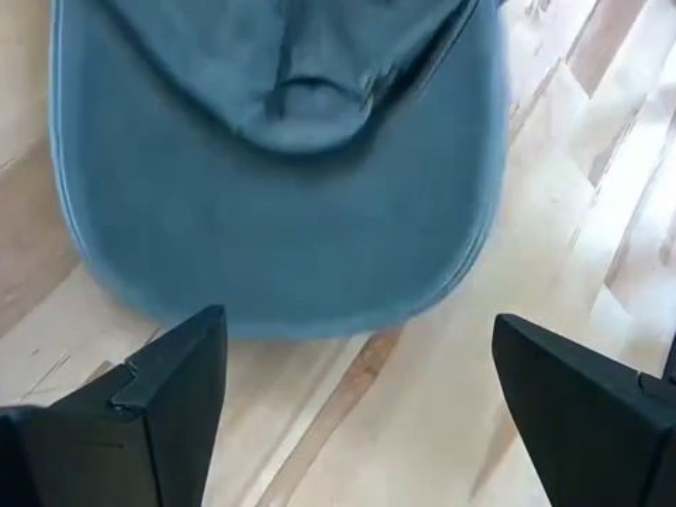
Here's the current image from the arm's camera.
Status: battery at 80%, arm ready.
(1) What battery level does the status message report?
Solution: 80%
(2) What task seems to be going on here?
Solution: Picking up a cap
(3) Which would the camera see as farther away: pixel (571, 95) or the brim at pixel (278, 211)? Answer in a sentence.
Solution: Pixel (571, 95) is further away.
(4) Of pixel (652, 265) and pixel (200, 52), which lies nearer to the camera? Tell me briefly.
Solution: Looks like pixel (200, 52).
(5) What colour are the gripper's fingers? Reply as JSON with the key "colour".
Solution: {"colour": "black"}
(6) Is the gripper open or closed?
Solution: Open
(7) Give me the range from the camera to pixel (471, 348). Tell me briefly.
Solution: 0.266 metres or so.
